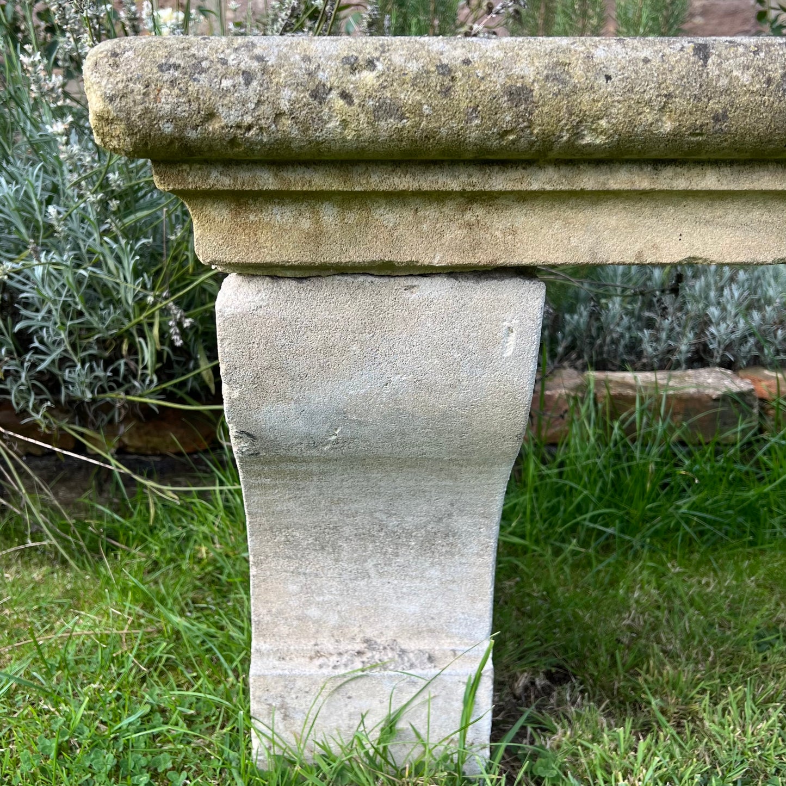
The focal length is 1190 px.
Before I do anything, I need to know how wide the tapered stone leg at (373, 491) is.
A: 0.21 meters
B: 0.11 meters
C: 0.39 meters
D: 0.74 meters
A
which of the stone block on ground at (679, 401) and the tapered stone leg at (373, 491) does the camera see from farther away
A: the stone block on ground
B: the tapered stone leg
A
The tapered stone leg at (373, 491) — how long is it?
A: 1.37 meters
B: 0.72 meters
C: 0.38 meters
D: 0.20 meters
C
Could you tell me how long the stone block on ground at (679, 401) is in the real world?
A: 0.20 meters
B: 0.13 meters
A
Distance between the stone block on ground at (679, 401) and the tapered stone leg at (373, 491) please
A: 0.59 meters
B: 0.33 meters
A
